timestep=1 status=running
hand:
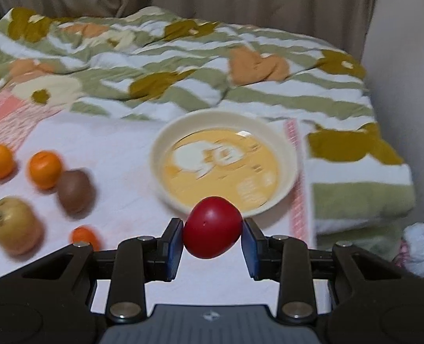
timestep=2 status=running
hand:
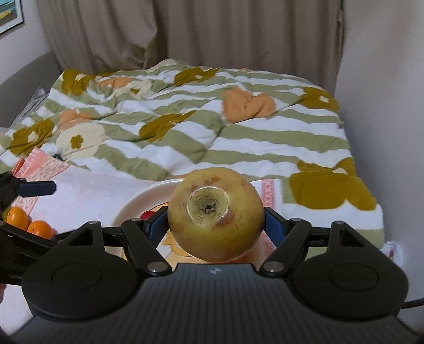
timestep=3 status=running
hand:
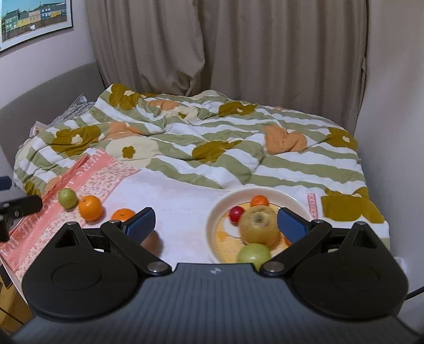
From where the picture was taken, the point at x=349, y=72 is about 39.1 inches away.
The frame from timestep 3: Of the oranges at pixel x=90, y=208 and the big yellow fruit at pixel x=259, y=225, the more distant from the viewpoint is the oranges.
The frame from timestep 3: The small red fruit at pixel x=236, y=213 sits 13.8 inches from the camera.
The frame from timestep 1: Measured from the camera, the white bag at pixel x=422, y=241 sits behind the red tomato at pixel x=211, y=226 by 18.5 inches.
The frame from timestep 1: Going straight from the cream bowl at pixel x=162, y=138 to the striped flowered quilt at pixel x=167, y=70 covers 23.9 inches.
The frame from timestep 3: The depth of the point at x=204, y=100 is 49.2 inches.
